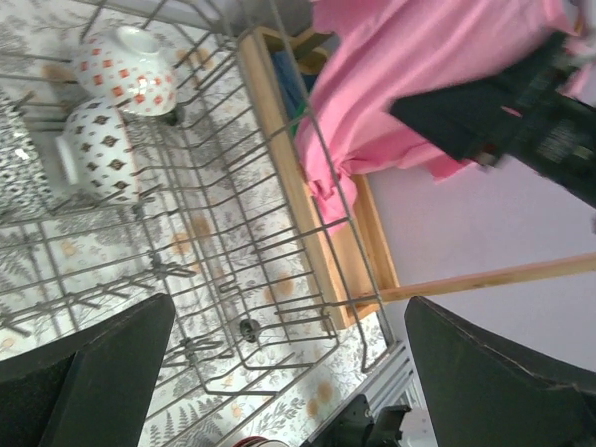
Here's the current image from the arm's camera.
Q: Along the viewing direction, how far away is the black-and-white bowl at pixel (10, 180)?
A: 11.6 inches
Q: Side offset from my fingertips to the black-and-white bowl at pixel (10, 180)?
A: Left by 8.3 inches
